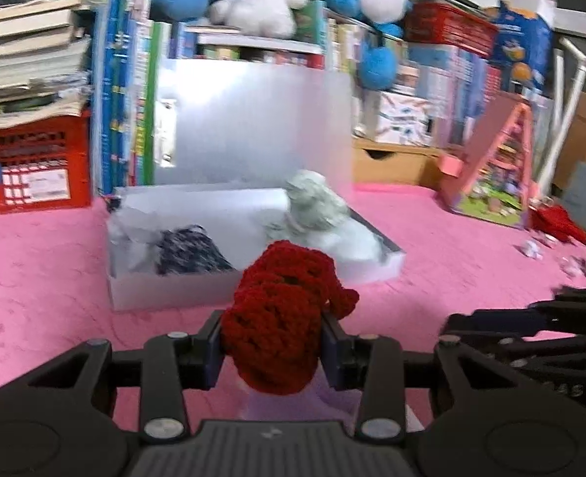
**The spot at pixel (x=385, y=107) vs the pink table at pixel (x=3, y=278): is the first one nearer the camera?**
No.

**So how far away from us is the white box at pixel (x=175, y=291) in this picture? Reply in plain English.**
The depth is 11.8 inches.

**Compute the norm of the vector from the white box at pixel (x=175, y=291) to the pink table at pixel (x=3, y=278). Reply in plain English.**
I get 7.8 inches.

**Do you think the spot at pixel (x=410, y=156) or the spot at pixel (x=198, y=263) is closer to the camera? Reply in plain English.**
The closer one is the spot at pixel (x=198, y=263).

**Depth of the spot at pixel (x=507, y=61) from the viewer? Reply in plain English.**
The depth is 30.1 inches.

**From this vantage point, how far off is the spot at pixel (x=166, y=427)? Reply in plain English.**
Its depth is about 2.3 inches.

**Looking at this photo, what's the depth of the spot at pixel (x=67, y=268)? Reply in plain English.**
Looks like 13.0 inches.

